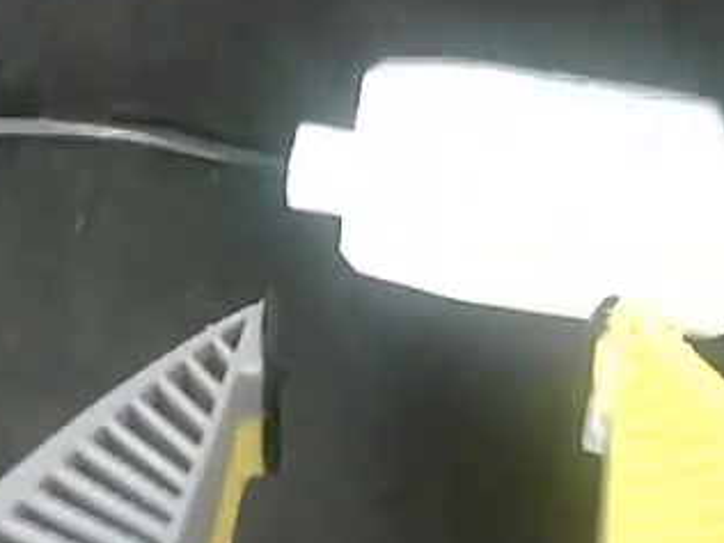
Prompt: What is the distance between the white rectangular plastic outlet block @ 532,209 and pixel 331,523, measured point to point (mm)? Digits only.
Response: 61

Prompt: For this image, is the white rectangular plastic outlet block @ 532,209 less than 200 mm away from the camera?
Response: yes

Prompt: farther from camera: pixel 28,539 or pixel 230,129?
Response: pixel 230,129

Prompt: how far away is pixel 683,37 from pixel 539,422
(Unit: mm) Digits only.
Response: 61

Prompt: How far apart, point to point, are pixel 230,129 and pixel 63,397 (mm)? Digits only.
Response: 46

